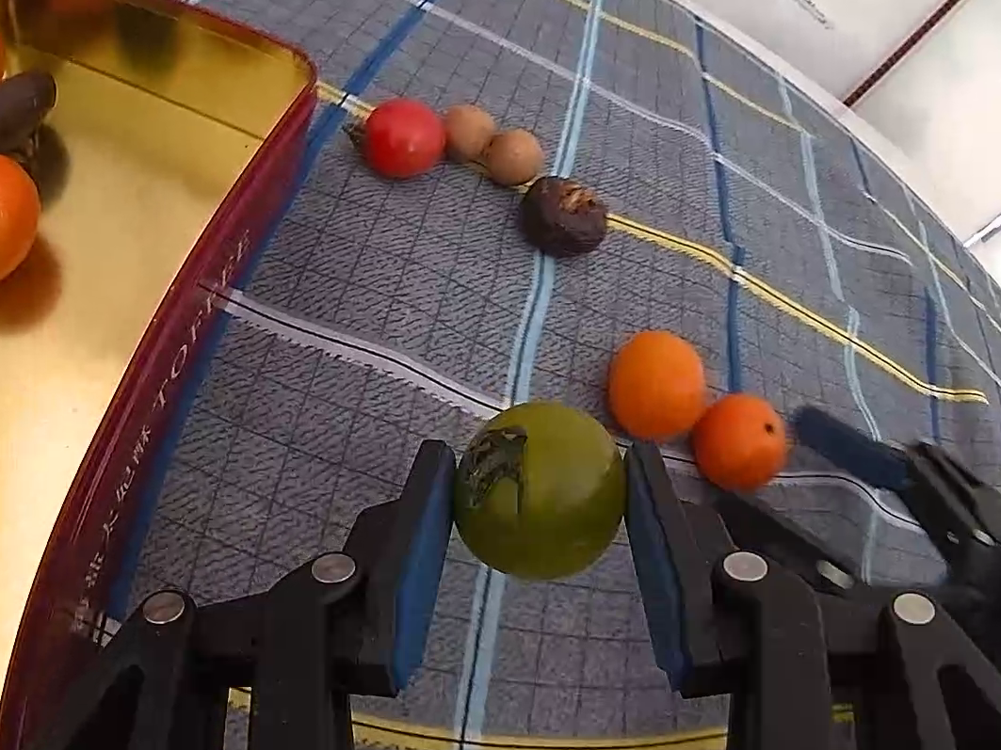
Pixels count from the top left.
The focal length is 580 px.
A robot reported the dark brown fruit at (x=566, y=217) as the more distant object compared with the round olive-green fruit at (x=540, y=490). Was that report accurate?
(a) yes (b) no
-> a
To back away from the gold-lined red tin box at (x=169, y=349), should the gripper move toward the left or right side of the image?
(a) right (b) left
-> a
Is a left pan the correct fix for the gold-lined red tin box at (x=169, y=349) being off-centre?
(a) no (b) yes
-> b
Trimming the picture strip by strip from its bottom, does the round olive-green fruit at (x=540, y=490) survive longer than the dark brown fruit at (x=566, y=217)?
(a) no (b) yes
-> a
